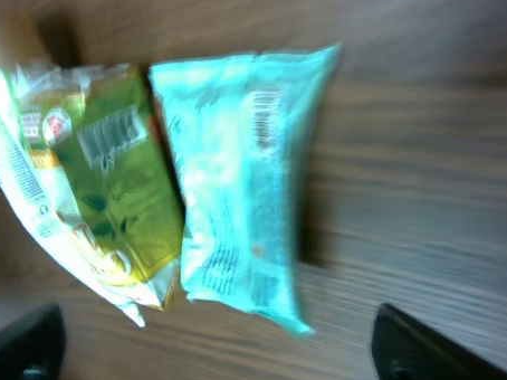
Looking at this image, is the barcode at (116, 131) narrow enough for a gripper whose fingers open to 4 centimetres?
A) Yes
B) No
A

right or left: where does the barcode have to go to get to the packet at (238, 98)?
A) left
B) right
B

